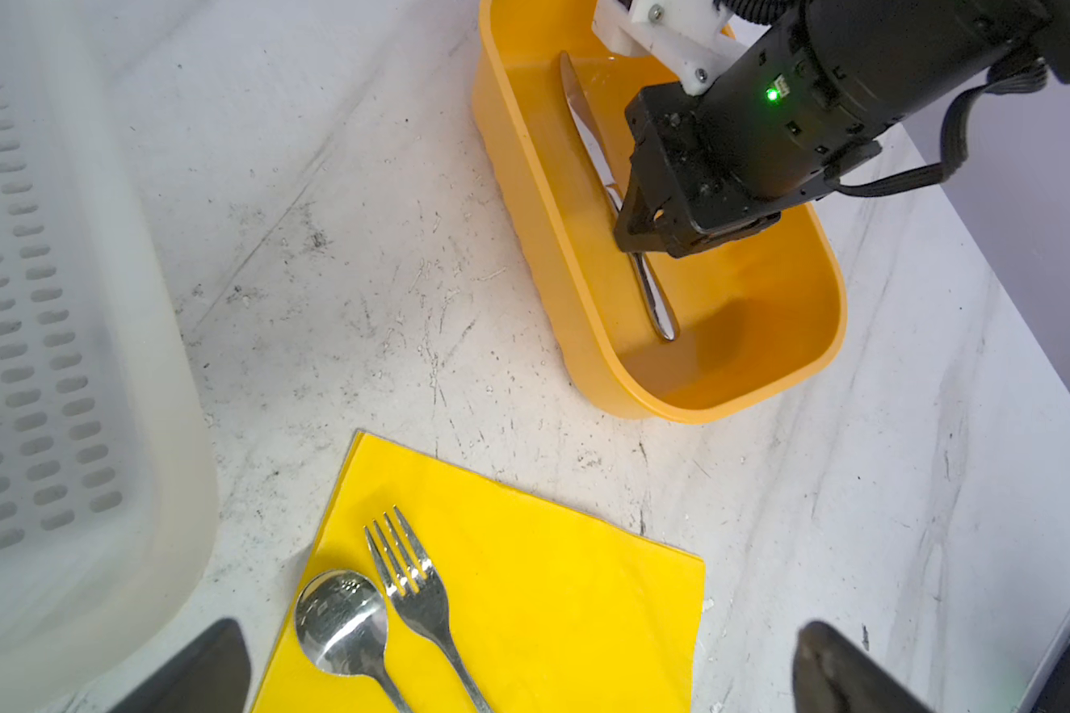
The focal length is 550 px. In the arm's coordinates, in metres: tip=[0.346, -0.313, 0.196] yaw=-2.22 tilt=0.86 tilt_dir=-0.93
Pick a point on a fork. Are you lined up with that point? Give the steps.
Fork: at (421, 596)
Spot straight below the gripper: (404, 595)
Gap right in the picture ≈ 0.008 m
Gap up in the picture ≈ 0.000 m
Picture right, in the arm's axes = (cos(yaw), sin(yaw)) = (cos(-2.22), sin(-2.22)) = (-0.605, -0.797)
Picture up, in the arm's axes = (-sin(yaw), cos(yaw)) = (0.797, -0.605)
Move = gap right × picture right + gap up × picture up = 0.008 × (-0.605, -0.797) + 0.000 × (0.797, -0.605) = (-0.005, -0.006) m
Target = tip + move = (0.346, -0.313) + (-0.005, -0.006) = (0.341, -0.319) m
Length of the move = √((-0.005)² + (-0.006)²) = 0.008 m
Lined up (within 0.02 m)? 0.008 < 0.02, so yes
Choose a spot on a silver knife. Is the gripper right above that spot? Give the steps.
Silver knife: at (583, 118)
Spot straight below the gripper: (404, 595)
Gap right in the picture ≈ 0.092 m
Gap up in the picture ≈ 0.262 m
Picture right, in the arm's axes = (cos(yaw), sin(yaw)) = (cos(-2.22), sin(-2.22)) = (-0.605, -0.797)
Picture up, in the arm's axes = (-sin(yaw), cos(yaw)) = (0.797, -0.605)
Move = gap right × picture right + gap up × picture up = 0.092 × (-0.605, -0.797) + 0.262 × (0.797, -0.605) = (0.153, -0.232) m
Target = tip + move = (0.346, -0.313) + (0.153, -0.232) = (0.499, -0.545) m
Length of the move = √(0.153² + (-0.232)²) = 0.278 m
Lined up (within 0.02 m)? 0.278 ≥ 0.02, so no
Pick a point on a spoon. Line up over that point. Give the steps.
Spoon: at (343, 626)
Spot straight below the gripper: (404, 595)
Gap right in the picture ≈ -0.025 m
Gap up in the picture ≈ -0.008 m
Picture right, in the arm's axes = (cos(yaw), sin(yaw)) = (cos(-2.22), sin(-2.22)) = (-0.605, -0.797)
Picture up, in the arm's axes = (-sin(yaw), cos(yaw)) = (0.797, -0.605)
Move = gap right × picture right + gap up × picture up = -0.025 × (-0.605, -0.797) + (-0.008) × (0.797, -0.605) = (0.009, 0.025) m
Target = tip + move = (0.346, -0.313) + (0.009, 0.025) = (0.355, -0.288) m
Length of the move = √(0.009² + 0.025²) = 0.027 m
Lined up before the move (within 0.02 m)? 0.027 ≥ 0.02, so no
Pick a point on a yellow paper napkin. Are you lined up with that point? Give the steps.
Yellow paper napkin: at (564, 662)
Spot straight below the gripper: (404, 595)
Gap right in the picture ≈ 0.079 m
Gap up in the picture ≈ -0.029 m
Picture right, in the arm's axes = (cos(yaw), sin(yaw)) = (cos(-2.22), sin(-2.22)) = (-0.605, -0.797)
Picture up, in the arm's axes = (-sin(yaw), cos(yaw)) = (0.797, -0.605)
Move = gap right × picture right + gap up × picture up = 0.079 × (-0.605, -0.797) + (-0.029) × (0.797, -0.605) = (-0.071, -0.045) m
Target = tip + move = (0.346, -0.313) + (-0.071, -0.045) = (0.275, -0.358) m
Length of the move = √((-0.071)² + (-0.045)²) = 0.084 m
Lined up (within 0.02 m)? 0.084 ≥ 0.02, so no
